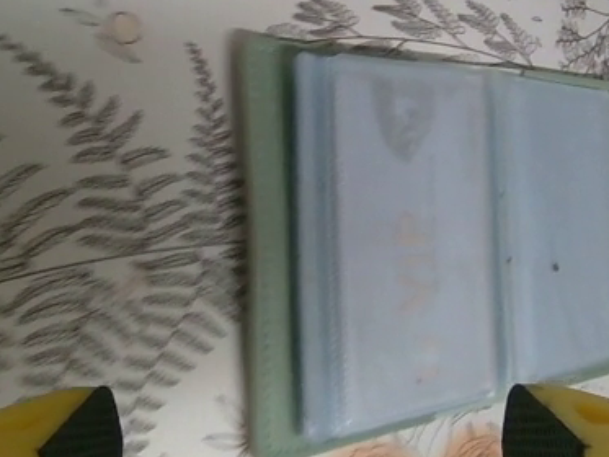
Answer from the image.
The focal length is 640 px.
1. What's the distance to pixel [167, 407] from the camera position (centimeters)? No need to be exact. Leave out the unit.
15
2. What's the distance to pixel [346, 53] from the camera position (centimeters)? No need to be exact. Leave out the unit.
17
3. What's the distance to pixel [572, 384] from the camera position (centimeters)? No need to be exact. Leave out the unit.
21
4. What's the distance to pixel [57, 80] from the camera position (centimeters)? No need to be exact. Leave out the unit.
13
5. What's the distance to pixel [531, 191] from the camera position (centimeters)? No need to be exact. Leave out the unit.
20
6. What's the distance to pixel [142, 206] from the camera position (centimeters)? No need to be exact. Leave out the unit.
14
